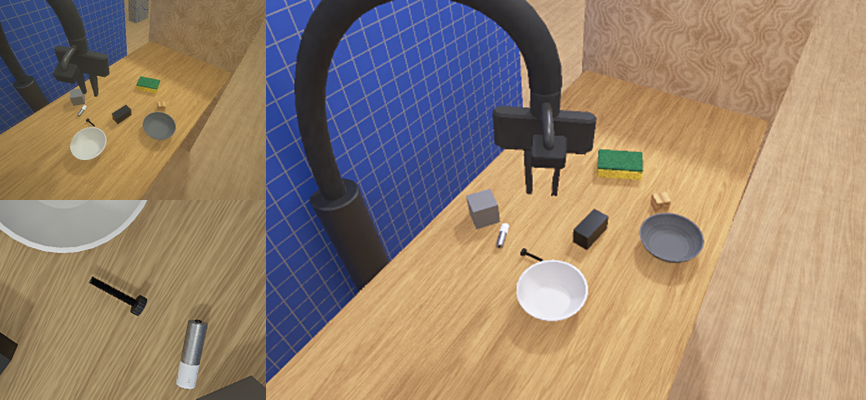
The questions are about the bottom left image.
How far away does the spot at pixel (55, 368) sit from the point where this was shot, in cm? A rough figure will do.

roughly 28 cm

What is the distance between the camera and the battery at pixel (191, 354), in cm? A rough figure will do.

roughly 28 cm

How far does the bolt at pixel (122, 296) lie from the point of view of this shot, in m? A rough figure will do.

roughly 0.27 m

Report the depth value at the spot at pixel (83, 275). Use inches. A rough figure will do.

roughly 11 in

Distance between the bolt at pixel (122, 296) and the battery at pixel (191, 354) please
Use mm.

roughly 66 mm

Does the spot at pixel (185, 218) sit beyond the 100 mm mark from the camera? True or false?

true

